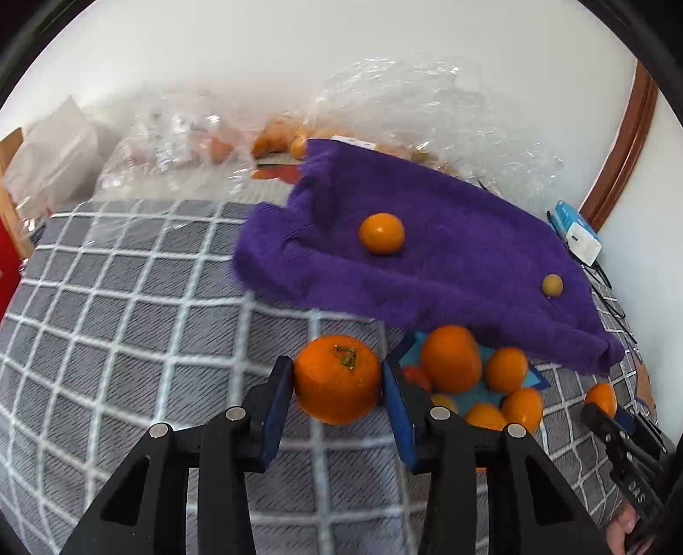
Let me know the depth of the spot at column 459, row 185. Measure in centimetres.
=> 29.2 centimetres
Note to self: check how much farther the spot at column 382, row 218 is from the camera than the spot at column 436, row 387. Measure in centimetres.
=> 6.2 centimetres
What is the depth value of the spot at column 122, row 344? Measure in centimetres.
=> 11.5 centimetres
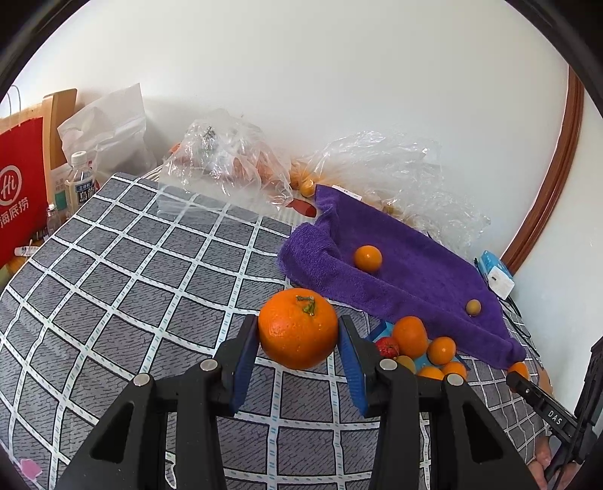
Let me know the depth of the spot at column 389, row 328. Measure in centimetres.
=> 21.5 centimetres
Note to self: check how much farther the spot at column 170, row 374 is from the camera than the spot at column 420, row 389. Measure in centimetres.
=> 4.9 centimetres
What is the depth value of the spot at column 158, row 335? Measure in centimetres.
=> 12.9 centimetres
